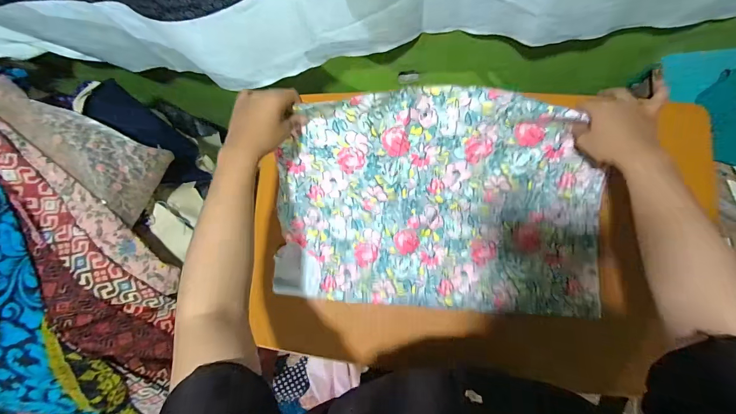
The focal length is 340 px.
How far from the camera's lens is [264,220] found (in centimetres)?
63.0

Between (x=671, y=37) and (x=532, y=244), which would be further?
(x=671, y=37)

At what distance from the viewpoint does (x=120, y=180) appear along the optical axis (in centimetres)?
64.0

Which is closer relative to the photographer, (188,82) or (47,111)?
(47,111)

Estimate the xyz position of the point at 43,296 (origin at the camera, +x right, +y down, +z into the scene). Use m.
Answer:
(-0.512, 0.142, 0.543)

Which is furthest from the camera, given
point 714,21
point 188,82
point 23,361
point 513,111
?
point 188,82

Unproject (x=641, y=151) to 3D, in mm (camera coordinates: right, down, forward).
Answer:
(305, -62, 384)

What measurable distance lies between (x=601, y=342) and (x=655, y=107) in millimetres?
348

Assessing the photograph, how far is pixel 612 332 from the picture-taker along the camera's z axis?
0.528m

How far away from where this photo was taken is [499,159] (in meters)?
0.535

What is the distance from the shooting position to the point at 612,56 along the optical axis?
766 millimetres

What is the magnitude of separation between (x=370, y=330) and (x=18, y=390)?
22.96 inches

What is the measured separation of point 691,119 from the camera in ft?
1.791

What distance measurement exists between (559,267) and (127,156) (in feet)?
2.626

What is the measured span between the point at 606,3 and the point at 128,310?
0.989 meters

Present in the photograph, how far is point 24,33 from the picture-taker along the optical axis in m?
0.739

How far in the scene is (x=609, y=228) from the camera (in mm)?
555

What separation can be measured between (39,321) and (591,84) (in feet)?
3.892

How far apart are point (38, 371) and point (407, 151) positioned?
2.290 ft

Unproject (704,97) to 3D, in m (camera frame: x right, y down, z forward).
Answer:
(0.643, -0.210, 0.658)

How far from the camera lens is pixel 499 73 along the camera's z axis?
2.917 feet

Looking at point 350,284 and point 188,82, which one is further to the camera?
point 188,82

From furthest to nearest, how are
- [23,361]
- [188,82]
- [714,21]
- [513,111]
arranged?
[188,82] > [714,21] > [23,361] > [513,111]
